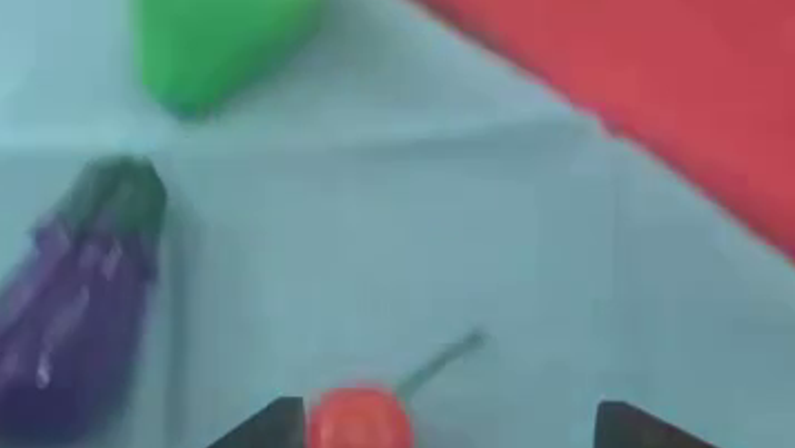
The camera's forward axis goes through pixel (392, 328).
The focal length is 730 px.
Tell me the x, y, z offset in centimeters from the gripper's fingertips to the purple eggplant, along camera axes x right, y down, z forward. Answer: (-8.0, -1.9, 4.0)
in camera coordinates (x right, y down, z forward), what is the position of the green pear? use centimeters. Answer: (-4.2, -7.9, 18.0)
How far is the small red cherry from the closed-fingertip point along each camera axis (x right, y down, z forward)? Report x, y, z in centimeters, measured from the fingertips. Answer: (-1.7, 0.6, 4.0)
